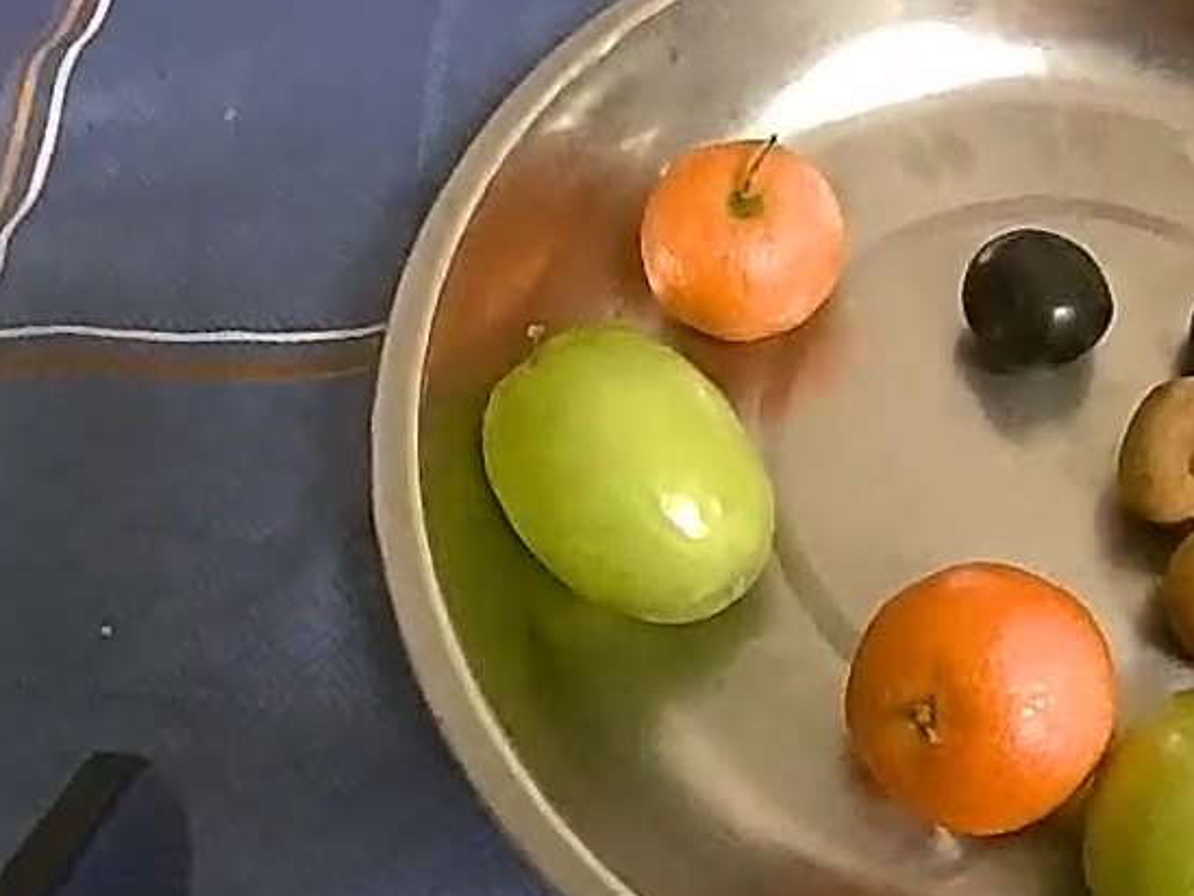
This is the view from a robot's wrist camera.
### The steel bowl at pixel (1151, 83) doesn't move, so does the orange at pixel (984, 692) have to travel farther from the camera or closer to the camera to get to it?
farther

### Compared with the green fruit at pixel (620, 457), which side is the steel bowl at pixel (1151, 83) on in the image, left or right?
right

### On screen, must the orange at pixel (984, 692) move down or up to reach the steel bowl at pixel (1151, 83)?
up

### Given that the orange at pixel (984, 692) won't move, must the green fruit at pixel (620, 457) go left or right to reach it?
right

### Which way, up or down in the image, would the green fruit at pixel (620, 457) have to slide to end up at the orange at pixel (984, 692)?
down

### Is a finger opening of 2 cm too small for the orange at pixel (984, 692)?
yes

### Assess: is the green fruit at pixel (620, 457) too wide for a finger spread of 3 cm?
yes

